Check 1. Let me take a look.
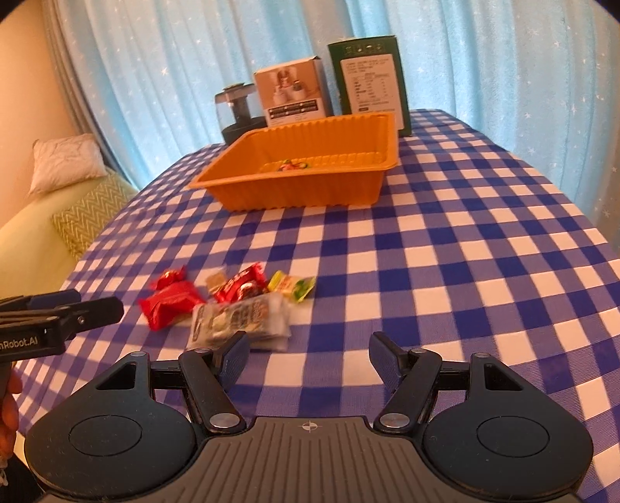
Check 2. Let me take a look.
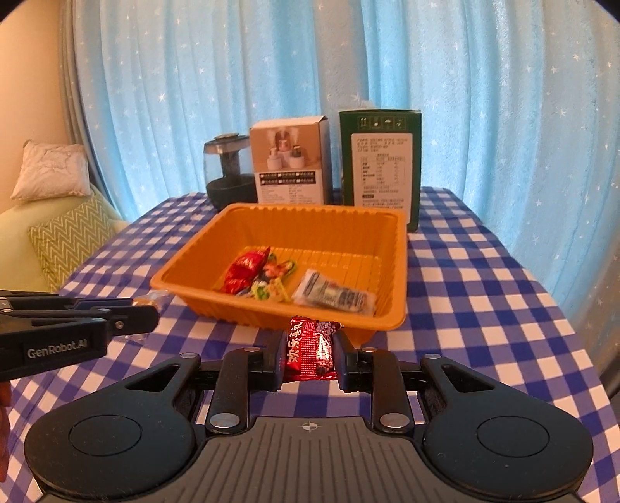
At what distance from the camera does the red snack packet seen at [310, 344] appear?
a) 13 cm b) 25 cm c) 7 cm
a)
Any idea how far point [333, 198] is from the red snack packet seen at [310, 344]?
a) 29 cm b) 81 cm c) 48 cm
c)
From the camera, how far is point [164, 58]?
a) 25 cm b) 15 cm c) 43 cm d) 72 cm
d)
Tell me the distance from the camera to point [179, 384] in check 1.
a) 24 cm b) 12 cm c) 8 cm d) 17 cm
c)
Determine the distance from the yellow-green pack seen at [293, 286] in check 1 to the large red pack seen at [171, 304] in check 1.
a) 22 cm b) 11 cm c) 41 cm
b)
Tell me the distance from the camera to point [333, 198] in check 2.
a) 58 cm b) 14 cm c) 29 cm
a)
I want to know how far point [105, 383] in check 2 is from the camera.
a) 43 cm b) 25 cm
b)
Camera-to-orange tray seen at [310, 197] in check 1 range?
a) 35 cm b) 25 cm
a)
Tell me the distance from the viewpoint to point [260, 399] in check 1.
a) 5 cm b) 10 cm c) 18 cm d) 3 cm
c)
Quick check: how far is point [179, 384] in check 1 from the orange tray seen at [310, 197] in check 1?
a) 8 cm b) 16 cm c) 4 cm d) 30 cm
d)
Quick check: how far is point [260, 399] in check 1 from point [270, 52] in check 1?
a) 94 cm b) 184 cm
a)
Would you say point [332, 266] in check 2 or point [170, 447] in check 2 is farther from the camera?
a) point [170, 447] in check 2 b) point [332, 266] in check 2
b)
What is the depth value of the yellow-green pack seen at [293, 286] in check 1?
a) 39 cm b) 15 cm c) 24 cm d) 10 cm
c)
